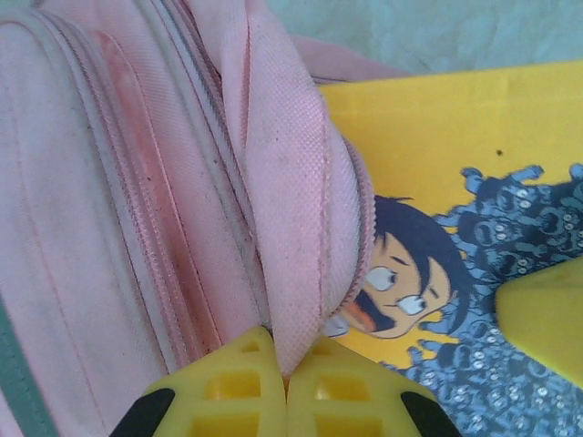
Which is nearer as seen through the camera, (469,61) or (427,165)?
(427,165)

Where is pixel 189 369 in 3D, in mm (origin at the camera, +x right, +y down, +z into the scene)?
(-19, 30, 71)

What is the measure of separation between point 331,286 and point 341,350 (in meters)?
0.016

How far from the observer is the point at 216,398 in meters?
0.070

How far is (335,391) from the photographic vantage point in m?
0.072

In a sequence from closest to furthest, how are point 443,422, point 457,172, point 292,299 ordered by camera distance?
point 443,422 < point 292,299 < point 457,172

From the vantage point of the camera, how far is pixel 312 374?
70 millimetres

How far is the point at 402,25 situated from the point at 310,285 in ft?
1.061

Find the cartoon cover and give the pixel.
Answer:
(429, 265)

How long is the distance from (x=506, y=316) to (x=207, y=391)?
0.079 meters

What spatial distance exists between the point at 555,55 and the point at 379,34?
14.9 cm

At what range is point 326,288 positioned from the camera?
7.5 cm

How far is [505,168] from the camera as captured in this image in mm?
94

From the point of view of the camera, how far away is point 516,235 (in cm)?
9.4

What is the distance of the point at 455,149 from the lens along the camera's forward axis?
9.7 centimetres

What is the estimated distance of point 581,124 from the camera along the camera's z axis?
92 mm

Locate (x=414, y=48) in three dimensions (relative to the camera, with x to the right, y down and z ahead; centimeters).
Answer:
(11.5, -15.4, 31.6)

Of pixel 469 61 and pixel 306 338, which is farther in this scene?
pixel 469 61
